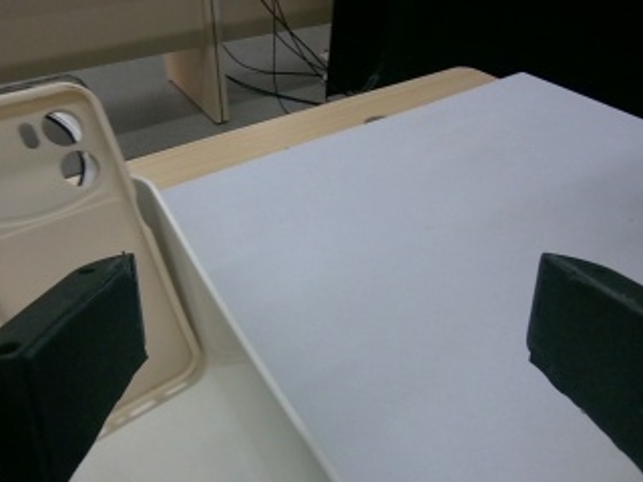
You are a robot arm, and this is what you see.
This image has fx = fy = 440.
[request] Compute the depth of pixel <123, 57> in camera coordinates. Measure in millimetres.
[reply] It's about 1487 millimetres away.
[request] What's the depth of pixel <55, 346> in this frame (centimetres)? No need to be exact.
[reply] Maybe 6 centimetres.
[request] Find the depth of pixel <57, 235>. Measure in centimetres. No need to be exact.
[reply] That's 22 centimetres.
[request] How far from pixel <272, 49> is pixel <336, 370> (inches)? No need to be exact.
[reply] Just about 97 inches.
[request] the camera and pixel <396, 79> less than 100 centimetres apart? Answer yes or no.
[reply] No.
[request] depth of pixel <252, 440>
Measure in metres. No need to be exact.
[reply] Around 0.22 metres.
